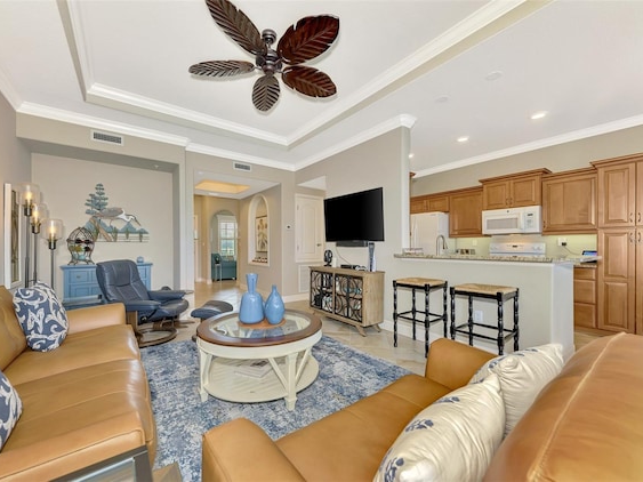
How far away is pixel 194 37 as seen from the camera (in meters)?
2.26

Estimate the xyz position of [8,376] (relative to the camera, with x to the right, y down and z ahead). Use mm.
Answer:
(-1681, 725, 1370)

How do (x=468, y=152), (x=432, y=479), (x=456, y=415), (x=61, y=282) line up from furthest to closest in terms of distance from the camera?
(x=468, y=152), (x=61, y=282), (x=456, y=415), (x=432, y=479)

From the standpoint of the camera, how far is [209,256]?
8.18 meters

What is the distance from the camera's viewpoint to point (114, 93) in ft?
9.80

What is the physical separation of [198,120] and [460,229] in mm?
4824

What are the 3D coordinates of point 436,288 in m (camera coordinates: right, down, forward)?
(1.28, 0.54, 3.21)

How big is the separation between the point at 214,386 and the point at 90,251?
3504 millimetres

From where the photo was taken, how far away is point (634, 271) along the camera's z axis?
11.6 ft

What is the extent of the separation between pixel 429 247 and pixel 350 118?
3.19 m

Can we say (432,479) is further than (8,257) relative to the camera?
No

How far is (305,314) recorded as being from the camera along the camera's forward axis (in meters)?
2.59

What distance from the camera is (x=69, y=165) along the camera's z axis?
153 inches

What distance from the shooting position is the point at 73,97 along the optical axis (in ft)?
9.64

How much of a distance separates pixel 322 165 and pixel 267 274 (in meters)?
2.66

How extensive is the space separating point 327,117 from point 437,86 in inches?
53.1

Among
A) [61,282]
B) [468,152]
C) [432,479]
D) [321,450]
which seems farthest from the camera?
[468,152]

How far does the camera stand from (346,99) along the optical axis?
3.31 meters

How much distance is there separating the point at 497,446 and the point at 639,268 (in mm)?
4279

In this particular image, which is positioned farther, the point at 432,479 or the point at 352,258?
the point at 352,258

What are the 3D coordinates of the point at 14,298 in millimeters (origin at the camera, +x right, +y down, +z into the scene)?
(-2019, 378, 1678)

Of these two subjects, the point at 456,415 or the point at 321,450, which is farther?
the point at 321,450

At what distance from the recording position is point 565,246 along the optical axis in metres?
4.37
